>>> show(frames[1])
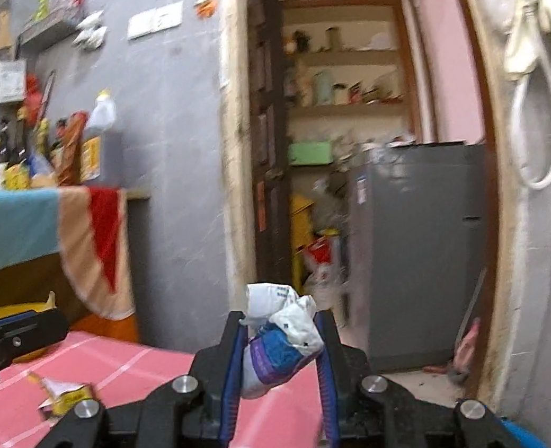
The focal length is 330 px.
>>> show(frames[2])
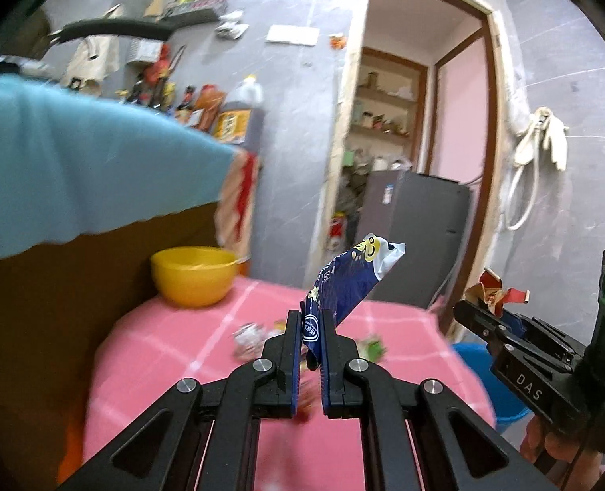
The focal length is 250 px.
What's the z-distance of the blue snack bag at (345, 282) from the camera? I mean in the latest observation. 14.7 centimetres.
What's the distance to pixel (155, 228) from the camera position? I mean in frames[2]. 28.2 centimetres.
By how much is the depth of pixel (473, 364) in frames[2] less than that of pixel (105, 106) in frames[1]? 21.6 centimetres.
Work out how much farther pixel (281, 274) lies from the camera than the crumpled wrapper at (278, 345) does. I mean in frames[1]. 151.4 centimetres.
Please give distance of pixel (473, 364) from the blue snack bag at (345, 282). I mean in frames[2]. 56.2 centimetres.
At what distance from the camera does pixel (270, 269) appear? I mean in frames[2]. 84.5 centimetres.
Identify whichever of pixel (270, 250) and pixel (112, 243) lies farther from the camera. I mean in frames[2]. Pixel (270, 250).
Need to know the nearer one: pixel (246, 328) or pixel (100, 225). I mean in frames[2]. Pixel (100, 225).
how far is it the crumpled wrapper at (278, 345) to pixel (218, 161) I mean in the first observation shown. 71.5 centimetres.
